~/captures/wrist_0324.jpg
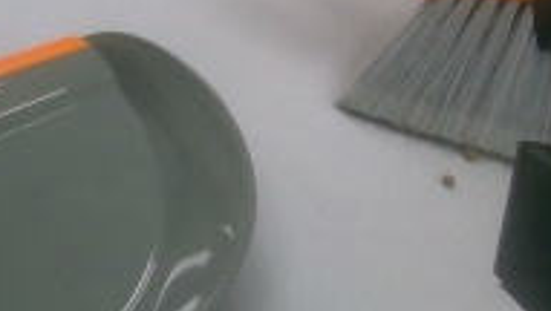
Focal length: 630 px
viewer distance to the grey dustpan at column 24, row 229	18.2 cm.
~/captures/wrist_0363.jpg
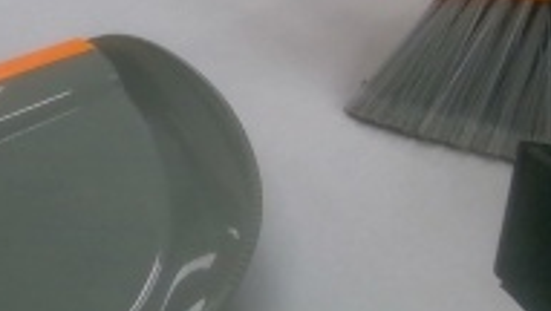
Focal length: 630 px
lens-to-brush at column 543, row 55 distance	25.8 cm.
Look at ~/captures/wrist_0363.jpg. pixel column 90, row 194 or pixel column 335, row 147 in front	Pixel column 90, row 194.
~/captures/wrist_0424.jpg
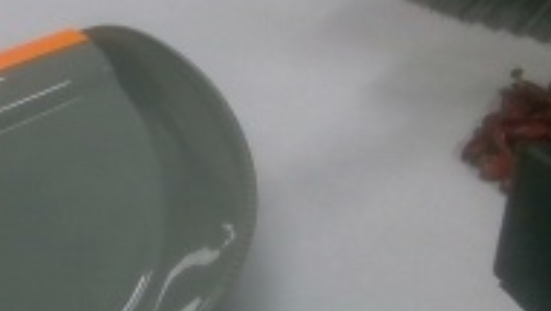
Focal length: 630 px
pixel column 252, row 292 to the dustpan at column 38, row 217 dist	6.8 cm.
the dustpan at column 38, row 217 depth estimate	18.4 cm.
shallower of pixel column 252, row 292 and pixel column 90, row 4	Pixel column 252, row 292.
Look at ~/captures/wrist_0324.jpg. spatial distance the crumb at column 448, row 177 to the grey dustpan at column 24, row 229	15.5 cm.
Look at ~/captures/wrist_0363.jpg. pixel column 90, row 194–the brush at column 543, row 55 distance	17.8 cm.
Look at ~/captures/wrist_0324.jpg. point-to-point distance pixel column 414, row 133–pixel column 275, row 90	5.7 cm.
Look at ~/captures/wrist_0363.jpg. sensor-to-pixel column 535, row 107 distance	26.1 cm.
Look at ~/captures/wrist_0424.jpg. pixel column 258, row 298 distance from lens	18.6 cm.
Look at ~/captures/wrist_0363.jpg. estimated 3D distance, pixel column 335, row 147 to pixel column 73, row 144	9.9 cm.
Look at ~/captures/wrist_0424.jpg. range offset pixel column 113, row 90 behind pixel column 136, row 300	5.4 cm.
